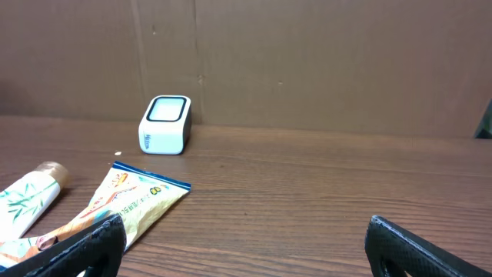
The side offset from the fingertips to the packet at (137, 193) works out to 13.9 centimetres left.
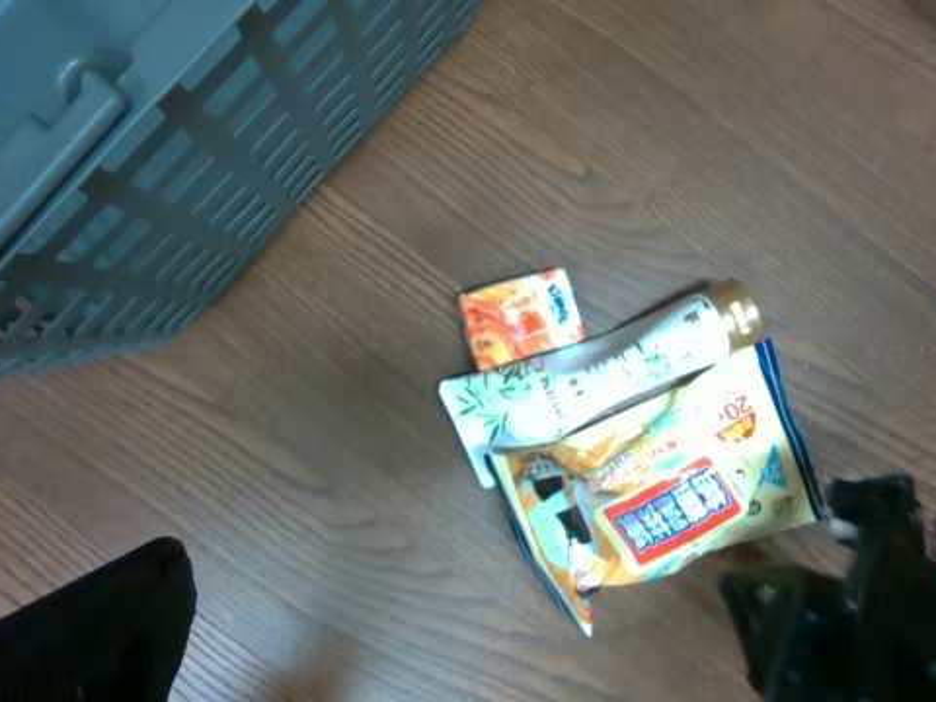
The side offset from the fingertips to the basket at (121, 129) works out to 12.1 centimetres left.
